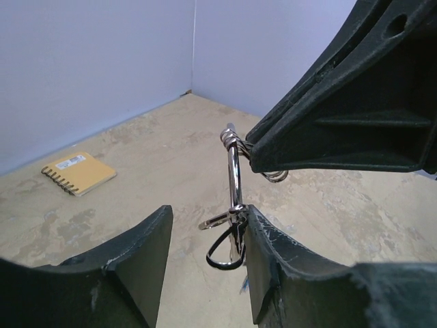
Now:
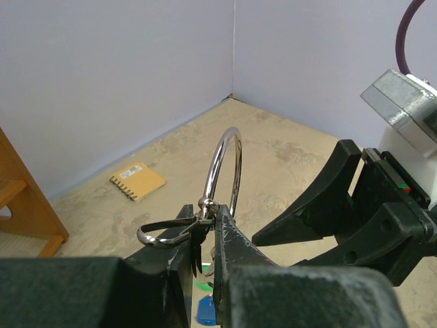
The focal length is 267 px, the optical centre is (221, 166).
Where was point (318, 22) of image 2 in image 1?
[284, 12]
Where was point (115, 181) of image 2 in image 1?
[49, 172]
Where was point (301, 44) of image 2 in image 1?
[266, 35]
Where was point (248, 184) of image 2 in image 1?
[216, 176]
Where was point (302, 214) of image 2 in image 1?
moved
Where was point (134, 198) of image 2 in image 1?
[75, 191]
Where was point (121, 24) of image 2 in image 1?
out of view
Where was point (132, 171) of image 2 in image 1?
[73, 161]
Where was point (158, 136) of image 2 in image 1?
[107, 126]
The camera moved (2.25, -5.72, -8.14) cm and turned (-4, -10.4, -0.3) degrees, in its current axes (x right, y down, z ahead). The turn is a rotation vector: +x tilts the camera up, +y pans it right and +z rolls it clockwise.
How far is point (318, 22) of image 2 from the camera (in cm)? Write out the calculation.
Same point in image 1: (284, 12)
Lens distortion: small
Without the rotation = (284, 12) rotated by (4, 10.4, 0.3) degrees = (343, -25)
Parallax in y = -25 - 22 = -47 px
Pixels from centre = -25 - 166 = -191 px
Depth = (focal length × move down - pixels from centre × move ahead) / parallax = (267 × (-5.72) - (-191) × (-8.14)) / (-47) = (-1527.24 - 1554.74) / (-47) = -3081.98 / (-47) = 65.6 cm
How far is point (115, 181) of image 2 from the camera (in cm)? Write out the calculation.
Same point in image 1: (49, 172)
Lens distortion: small
Without the rotation = (49, 172) rotated by (4, 10.4, 0.3) degrees = (111, 153)
Parallax in y = 153 - 181 = -28 px
Pixels from centre = 153 - 166 = -13 px
Depth = (focal length × move down - pixels from centre × move ahead) / parallax = (267 × (-5.72) - (-13) × (-8.14)) / (-28) = (-1527.24 - 105.82) / (-28) = -1633.06 / (-28) = 58.3 cm
